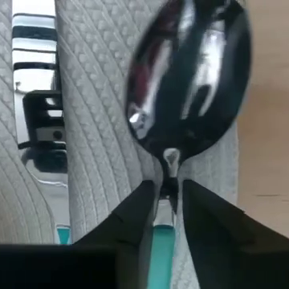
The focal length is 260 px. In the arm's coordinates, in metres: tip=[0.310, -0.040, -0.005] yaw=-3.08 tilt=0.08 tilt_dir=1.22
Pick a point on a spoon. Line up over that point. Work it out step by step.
Spoon: at (189, 72)
Where the gripper would land: (166, 190)
Offset right in the image ≈ 0.004 m
Offset up in the image ≈ 0.050 m
Image right, in the arm's axes = (cos(yaw), sin(yaw)) = (cos(-3.08), sin(-3.08)) = (-0.998, -0.062)
Image up, in the arm's axes = (-sin(yaw), cos(yaw)) = (0.062, -0.998)
Move = offset right * image right + offset up * image up = 0.004 * (-0.998, -0.062) + 0.050 * (0.062, -0.998) = (-0.001, -0.050) m
Target = tip + move = (0.310, -0.040) + (-0.001, -0.050) = (0.309, -0.090) m
Distance to move = sqrt((-0.001)^2 + (-0.050)^2) = 0.050 m
Lined up before moving (within 0.02 m)? 0.050 >= 0.02, so no
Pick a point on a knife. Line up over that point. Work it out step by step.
Knife: at (34, 80)
Where the gripper would land: (166, 190)
Offset right in the image ≈ -0.046 m
Offset up in the image ≈ 0.046 m
Image right, in the arm's axes = (cos(yaw), sin(yaw)) = (cos(-3.08), sin(-3.08)) = (-0.998, -0.062)
Image up, in the arm's axes = (-sin(yaw), cos(yaw)) = (0.062, -0.998)
Move = offset right * image right + offset up * image up = -0.046 * (-0.998, -0.062) + 0.046 * (0.062, -0.998) = (0.049, -0.043) m
Target = tip + move = (0.310, -0.040) + (0.049, -0.043) = (0.359, -0.083) m
Distance to move = sqrt(0.049^2 + (-0.043)^2) = 0.065 m
Lined up before moving (within 0.02 m)? 0.065 >= 0.02, so no
